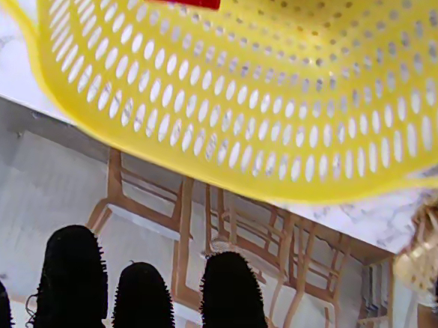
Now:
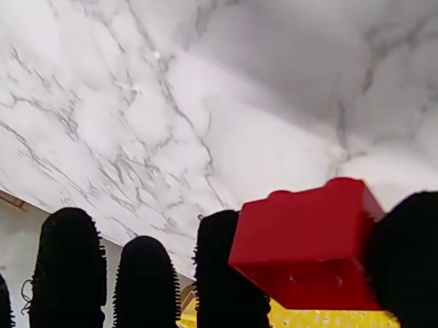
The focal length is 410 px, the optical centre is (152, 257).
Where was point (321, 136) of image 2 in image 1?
out of view
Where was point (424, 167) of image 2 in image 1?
out of view
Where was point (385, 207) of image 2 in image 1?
out of view
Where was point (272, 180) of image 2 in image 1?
out of view
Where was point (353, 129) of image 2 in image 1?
out of view
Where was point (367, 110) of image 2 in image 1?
out of view
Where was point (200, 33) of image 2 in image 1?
out of view
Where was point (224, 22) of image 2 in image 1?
out of view
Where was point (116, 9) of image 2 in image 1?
out of view
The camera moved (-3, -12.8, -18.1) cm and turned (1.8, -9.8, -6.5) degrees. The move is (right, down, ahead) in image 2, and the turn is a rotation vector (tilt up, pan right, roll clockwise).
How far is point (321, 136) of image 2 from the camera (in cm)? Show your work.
In image 1: out of view, so can't triangulate
Depth ≈ 15.2 cm
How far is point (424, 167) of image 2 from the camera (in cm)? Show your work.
In image 1: out of view, so can't triangulate
Depth ≈ 14.4 cm
